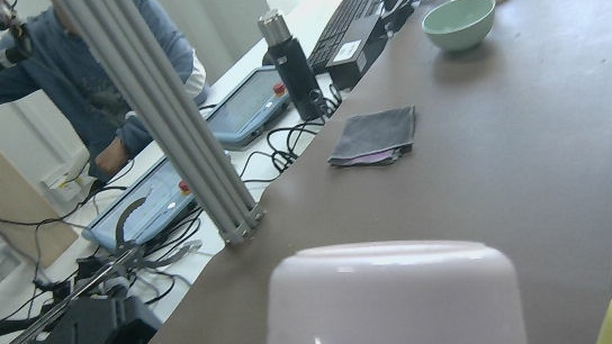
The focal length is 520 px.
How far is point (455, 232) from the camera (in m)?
0.660
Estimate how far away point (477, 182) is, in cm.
71.1
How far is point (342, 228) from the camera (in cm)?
76.0
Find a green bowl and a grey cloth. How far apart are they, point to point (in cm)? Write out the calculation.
Green bowl: pixel (466, 32), depth ~ 96.8 cm
Grey cloth: pixel (371, 135), depth ~ 91.9 cm
Offset across the image ~ 26.3 cm
Depth offset = 96.8 - 91.9 = 4.9 cm
Total distance = sqrt(offset across the image**2 + depth offset**2) = sqrt(26.3**2 + 4.9**2) = 26.8 cm
